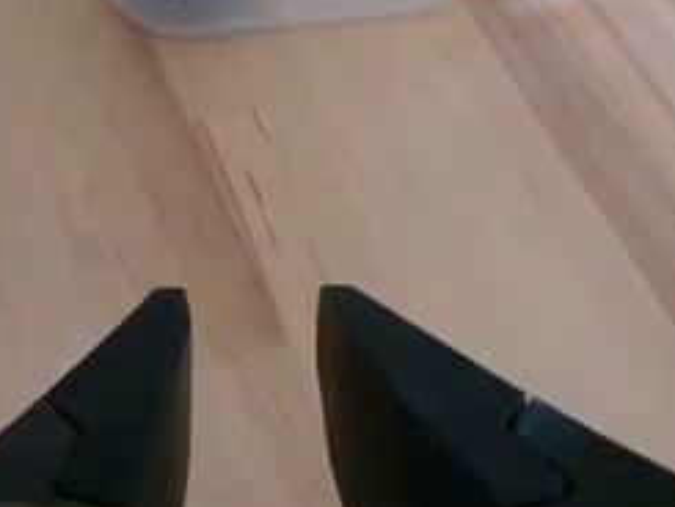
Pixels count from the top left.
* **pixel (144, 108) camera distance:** 255 millimeters
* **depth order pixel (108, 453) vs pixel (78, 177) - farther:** Pixel (78, 177)
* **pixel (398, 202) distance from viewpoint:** 267 millimeters
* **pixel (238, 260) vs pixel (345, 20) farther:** Pixel (345, 20)
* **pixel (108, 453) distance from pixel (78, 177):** 185 millimeters
